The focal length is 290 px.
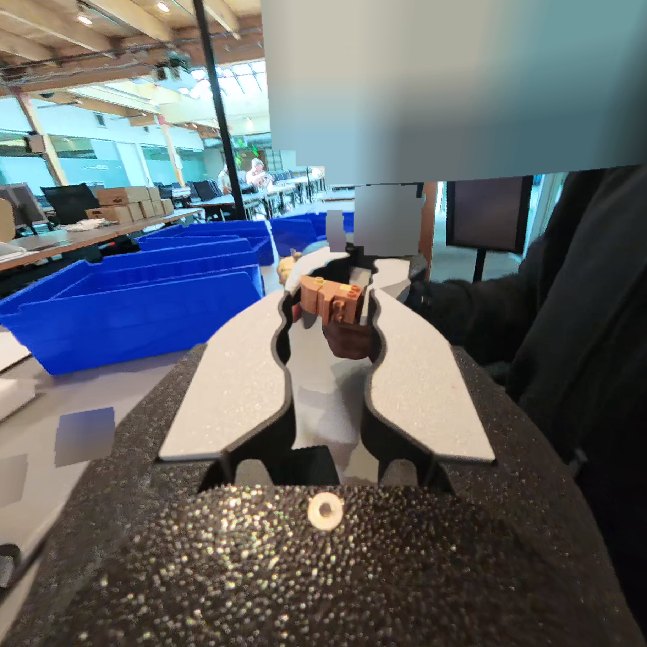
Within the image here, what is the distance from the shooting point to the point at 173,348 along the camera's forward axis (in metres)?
0.40

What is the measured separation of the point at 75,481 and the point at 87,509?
25.3 centimetres

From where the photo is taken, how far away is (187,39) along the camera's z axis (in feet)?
14.70

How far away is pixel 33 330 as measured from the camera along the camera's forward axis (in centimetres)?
34.1

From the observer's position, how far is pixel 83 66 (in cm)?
464.7

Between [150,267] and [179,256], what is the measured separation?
0.175 ft

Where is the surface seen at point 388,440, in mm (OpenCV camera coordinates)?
(16, 28, 68)

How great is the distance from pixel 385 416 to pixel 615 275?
21.1 centimetres

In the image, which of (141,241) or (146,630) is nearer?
(146,630)

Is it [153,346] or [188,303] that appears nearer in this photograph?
[188,303]

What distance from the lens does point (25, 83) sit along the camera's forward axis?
4.77 meters

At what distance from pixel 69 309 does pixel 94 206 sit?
3063mm

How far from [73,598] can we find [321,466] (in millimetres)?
190

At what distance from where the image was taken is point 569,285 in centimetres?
21.8

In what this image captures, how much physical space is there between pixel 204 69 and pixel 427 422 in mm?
6663

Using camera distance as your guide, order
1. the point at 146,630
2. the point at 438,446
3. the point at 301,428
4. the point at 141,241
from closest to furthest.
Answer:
the point at 146,630 → the point at 438,446 → the point at 301,428 → the point at 141,241

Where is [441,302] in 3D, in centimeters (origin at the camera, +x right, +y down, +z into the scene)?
(13.8, -2.5, 33.0)

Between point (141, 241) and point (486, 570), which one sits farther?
point (141, 241)

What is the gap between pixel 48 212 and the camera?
3021 millimetres

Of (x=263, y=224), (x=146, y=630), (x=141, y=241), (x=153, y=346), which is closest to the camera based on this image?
(x=146, y=630)

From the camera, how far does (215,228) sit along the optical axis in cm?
89.9

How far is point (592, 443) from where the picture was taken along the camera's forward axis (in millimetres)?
170

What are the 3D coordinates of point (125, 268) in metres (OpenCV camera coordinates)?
(-0.351, -0.099, 0.516)
